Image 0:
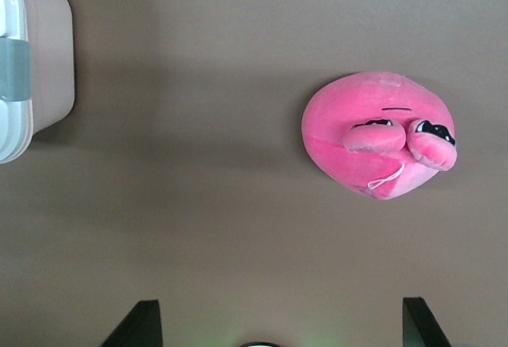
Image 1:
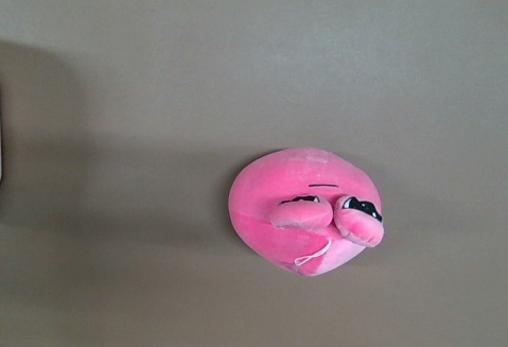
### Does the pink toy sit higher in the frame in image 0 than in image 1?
Yes.

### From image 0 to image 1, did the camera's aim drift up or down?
Up.

